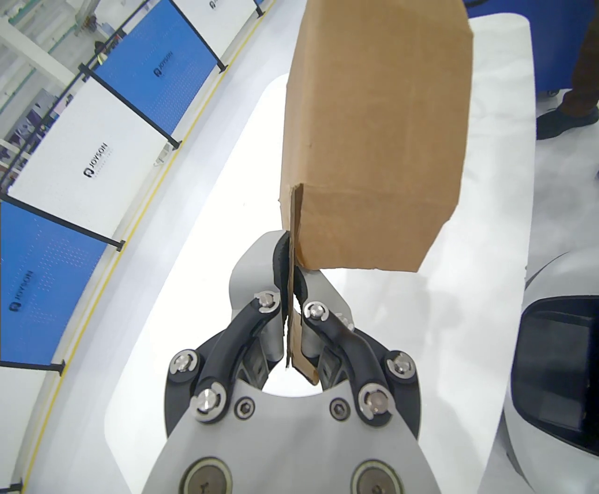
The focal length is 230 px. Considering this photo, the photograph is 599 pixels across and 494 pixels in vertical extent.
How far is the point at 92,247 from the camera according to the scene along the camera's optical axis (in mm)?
2187

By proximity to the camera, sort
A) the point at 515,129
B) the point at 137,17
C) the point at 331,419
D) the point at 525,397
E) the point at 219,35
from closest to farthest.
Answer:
the point at 331,419 < the point at 515,129 < the point at 525,397 < the point at 137,17 < the point at 219,35

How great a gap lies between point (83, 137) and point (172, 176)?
85.3 cm

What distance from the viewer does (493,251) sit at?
0.228 m

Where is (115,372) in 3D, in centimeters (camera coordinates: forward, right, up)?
(156.4, -128.6, -88.5)

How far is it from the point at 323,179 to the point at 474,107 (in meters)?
0.369

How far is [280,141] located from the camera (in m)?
0.503

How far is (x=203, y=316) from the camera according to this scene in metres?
0.410

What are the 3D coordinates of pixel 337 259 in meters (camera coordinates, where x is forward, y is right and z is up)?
(0.110, 0.023, -0.004)

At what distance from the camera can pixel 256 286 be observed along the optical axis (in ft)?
0.316

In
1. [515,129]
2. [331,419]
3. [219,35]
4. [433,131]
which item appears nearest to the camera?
[331,419]

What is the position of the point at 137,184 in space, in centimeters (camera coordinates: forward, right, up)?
(242.5, -169.6, 75.4)

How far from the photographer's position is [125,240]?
7.724 ft

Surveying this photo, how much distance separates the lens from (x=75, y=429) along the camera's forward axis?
1557 millimetres

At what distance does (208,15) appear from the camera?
2.766m

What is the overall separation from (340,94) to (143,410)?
1.816 feet

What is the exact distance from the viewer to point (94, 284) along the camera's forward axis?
2243mm

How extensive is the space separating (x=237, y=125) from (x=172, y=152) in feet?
3.418

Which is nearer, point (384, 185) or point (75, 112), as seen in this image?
point (384, 185)

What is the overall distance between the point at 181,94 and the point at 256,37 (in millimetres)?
1425

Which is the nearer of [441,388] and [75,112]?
[441,388]

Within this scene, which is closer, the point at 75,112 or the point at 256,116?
the point at 256,116

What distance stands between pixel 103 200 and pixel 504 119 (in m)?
2.944
